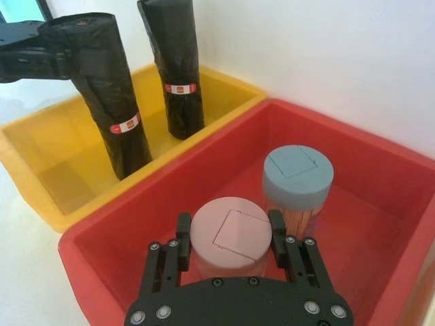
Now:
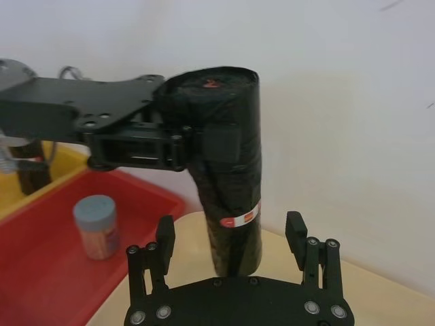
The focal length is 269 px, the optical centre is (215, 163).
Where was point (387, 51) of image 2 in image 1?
out of view
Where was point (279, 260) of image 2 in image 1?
out of view
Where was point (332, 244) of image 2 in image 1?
on the gripper
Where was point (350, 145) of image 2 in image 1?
out of view
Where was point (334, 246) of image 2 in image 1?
on the gripper
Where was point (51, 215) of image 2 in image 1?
[214, 170]
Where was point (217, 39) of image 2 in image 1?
out of view
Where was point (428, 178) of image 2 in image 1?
out of view
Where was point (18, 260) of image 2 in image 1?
[174, 229]
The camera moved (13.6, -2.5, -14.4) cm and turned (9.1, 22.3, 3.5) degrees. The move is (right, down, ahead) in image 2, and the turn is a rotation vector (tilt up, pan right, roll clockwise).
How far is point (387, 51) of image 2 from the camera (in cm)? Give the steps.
Same point in image 1: out of view, so can't triangulate
Depth ≈ 21.7 cm
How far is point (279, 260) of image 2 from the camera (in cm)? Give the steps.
Same point in image 1: out of view, so can't triangulate
Depth ≈ 31.1 cm
